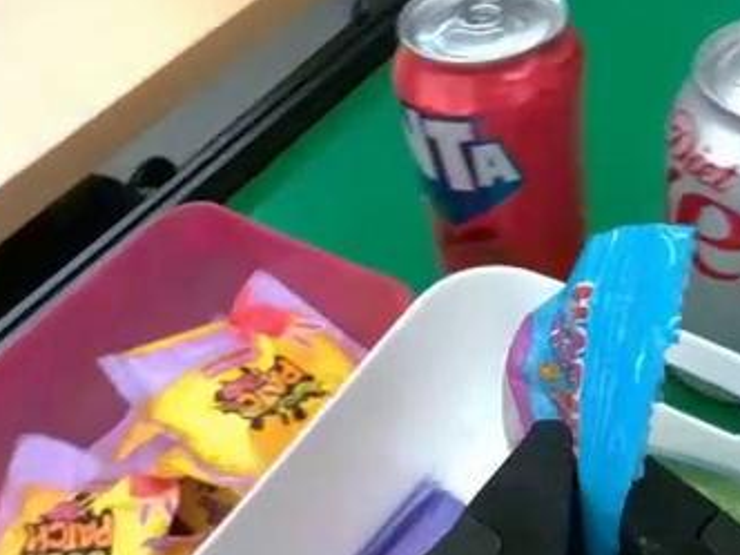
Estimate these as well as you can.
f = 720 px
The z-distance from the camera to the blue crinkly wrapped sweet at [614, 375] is 83 mm.
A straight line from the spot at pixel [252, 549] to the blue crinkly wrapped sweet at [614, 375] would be 135 mm long.
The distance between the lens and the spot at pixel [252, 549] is 190 mm.
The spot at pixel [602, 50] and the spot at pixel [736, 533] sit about 407 mm from each other.
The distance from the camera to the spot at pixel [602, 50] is 422 mm.
